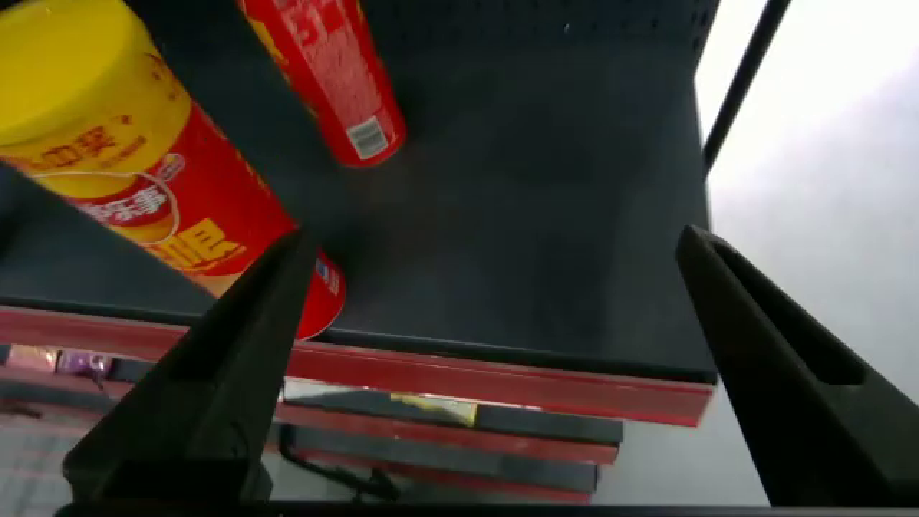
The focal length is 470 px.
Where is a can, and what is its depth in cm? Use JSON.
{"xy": [313, 30], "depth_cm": 27.5}
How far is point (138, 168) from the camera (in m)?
0.16
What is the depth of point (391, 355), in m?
0.31
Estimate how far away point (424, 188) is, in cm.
36.0
